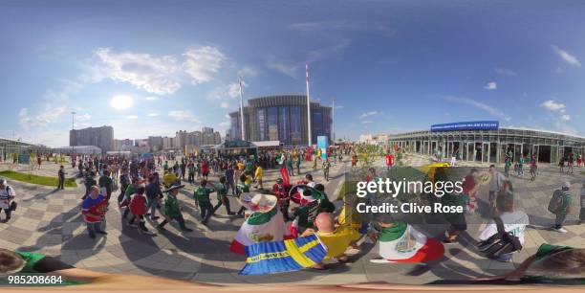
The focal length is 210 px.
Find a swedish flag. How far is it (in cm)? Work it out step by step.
Pixel: (283, 256)
Endpoints: (246, 262), (326, 248)
Size in the image = √((326 - 246)² + (262 - 248)²) = 81 px
Actual size ≈ 84.3 cm
Distance from the camera = focal length × actual size / size in the image = 210 × 84.3 / 81 = 218.6 cm
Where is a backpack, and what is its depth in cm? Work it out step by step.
Pixel: (500, 242)
Endpoints: (478, 249), (516, 236)
Size in the image = √((516 - 478)² + (249 - 236)²) = 40 px
Actual size ≈ 47.3 cm
Distance from the camera = focal length × actual size / size in the image = 210 × 47.3 / 40 = 248.3 cm
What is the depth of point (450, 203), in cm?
255.1
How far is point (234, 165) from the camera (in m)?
2.929
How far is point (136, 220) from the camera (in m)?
2.535
